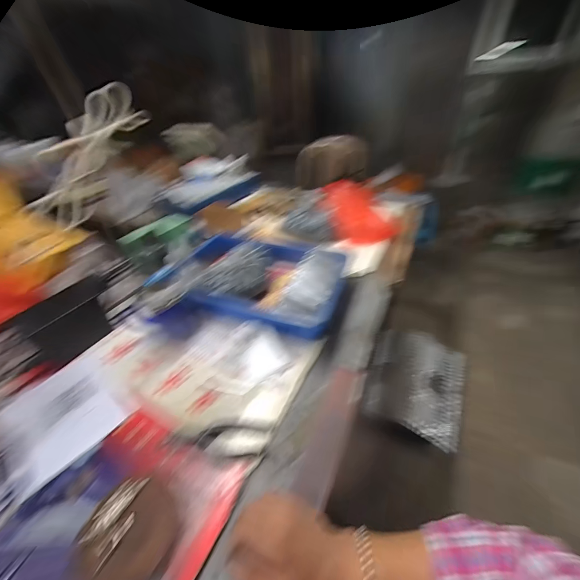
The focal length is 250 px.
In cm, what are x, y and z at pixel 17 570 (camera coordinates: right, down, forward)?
(-31.9, 32.9, 29.2)

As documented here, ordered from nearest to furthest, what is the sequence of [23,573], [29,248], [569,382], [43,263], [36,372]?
[23,573] → [36,372] → [29,248] → [43,263] → [569,382]

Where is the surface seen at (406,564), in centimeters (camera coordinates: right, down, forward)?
(12.0, 28.2, 25.7)

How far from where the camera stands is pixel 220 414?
423 mm

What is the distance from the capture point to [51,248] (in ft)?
2.03

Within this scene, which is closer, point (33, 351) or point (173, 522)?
point (173, 522)

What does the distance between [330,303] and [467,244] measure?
2.02 metres

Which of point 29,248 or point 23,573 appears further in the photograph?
point 29,248

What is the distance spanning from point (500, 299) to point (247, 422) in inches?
85.09

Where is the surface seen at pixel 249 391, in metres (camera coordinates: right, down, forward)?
(-0.074, 0.185, 0.457)

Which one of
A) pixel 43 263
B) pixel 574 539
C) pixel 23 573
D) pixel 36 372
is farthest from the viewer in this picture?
pixel 574 539

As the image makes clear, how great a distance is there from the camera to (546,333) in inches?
63.48

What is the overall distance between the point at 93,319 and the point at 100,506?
358 millimetres

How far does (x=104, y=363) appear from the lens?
20.33 inches

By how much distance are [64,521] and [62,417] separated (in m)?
0.16

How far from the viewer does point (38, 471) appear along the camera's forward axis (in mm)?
365

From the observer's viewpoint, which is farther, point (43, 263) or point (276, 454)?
point (43, 263)

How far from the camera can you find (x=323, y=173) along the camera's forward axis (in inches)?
63.61

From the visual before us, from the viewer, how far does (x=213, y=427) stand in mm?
400

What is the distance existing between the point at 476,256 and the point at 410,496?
71.99 inches

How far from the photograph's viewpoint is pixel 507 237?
1846 mm

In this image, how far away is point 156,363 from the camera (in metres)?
0.51

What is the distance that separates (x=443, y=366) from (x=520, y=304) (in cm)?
118.8
